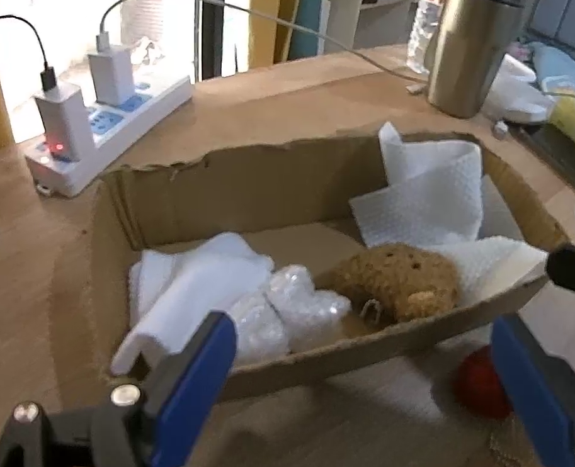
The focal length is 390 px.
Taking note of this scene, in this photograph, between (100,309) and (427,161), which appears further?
(427,161)

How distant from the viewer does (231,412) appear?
190 mm

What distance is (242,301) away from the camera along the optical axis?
7.03 inches

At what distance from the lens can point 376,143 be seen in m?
0.24

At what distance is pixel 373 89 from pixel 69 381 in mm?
426

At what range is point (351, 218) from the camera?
0.926 ft

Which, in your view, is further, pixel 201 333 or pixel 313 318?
pixel 313 318

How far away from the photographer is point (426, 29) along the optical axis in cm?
43.1

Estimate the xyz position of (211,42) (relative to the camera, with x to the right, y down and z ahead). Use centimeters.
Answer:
(-27.6, -62.3, 115.9)

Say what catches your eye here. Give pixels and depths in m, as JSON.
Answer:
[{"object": "red soft ball", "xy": [480, 381], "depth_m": 0.178}, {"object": "folded white cloth", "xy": [193, 284], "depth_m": 0.177}, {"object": "paper towel", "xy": [426, 196], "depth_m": 0.241}, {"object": "torn cardboard box", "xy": [300, 365], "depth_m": 0.156}, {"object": "brown fuzzy sponge", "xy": [395, 281], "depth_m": 0.204}]

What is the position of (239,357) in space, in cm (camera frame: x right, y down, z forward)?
(-2.3, 5.5, 16.8)

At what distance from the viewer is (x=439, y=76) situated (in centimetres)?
38.6

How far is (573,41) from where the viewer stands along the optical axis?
4.869ft

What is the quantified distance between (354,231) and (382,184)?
3.9cm

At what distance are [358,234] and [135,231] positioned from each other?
154 mm

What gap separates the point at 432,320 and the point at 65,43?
2.22 metres

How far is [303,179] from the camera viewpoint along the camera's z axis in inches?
9.80

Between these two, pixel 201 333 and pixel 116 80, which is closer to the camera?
pixel 201 333
